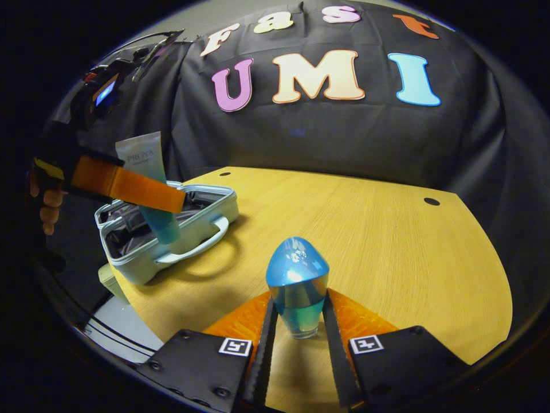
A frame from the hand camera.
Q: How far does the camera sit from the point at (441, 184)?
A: 0.503 metres.
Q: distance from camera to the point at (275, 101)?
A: 0.678 metres.
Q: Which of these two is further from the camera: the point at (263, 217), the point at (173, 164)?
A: The point at (173, 164).
